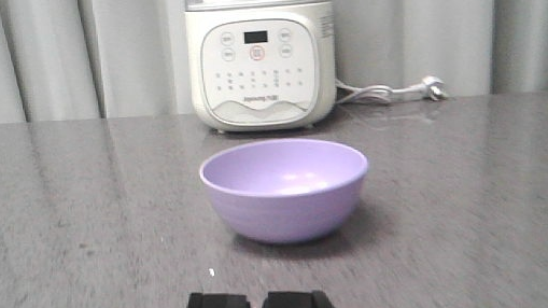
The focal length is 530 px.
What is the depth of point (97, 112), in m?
0.90
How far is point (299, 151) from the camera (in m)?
0.48
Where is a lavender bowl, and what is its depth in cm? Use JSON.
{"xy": [322, 171], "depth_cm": 46.4}
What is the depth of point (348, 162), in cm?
44.0
